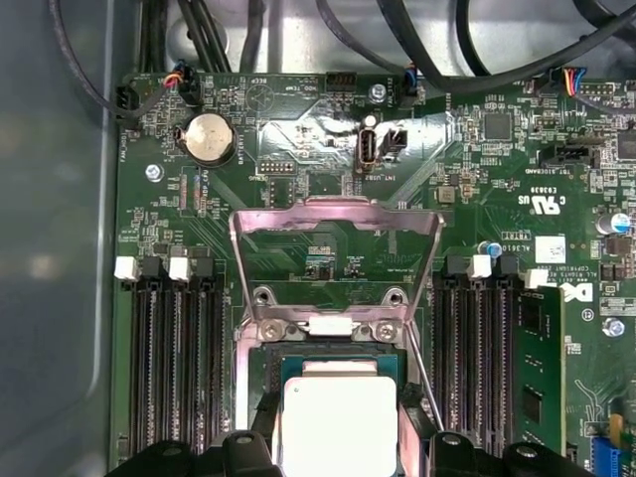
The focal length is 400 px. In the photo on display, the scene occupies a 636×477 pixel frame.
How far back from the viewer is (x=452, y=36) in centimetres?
18.4

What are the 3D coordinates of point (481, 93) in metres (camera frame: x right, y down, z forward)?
(0.072, -0.065, 0.170)

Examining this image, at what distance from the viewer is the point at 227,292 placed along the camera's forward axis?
6.50 inches

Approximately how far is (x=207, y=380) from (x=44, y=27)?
13.7 cm

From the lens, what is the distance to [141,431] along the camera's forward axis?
16.1cm

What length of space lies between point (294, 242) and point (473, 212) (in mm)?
78

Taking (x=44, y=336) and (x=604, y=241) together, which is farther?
(x=604, y=241)

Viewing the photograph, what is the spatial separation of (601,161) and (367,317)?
123 mm

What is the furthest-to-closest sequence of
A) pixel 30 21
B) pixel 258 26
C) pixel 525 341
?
pixel 258 26
pixel 525 341
pixel 30 21

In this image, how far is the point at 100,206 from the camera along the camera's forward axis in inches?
6.25

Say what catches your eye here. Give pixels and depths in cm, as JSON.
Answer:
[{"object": "cpu", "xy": [338, 422], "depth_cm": 14.7}]

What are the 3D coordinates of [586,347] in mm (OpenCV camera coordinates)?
(115, 44, 166)

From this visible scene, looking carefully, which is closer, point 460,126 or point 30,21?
point 30,21

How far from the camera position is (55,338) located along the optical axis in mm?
132

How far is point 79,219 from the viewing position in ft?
0.475

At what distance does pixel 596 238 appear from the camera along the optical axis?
0.168m

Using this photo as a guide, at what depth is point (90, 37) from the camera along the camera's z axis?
15.0 cm

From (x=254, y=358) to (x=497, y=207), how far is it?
0.397 ft
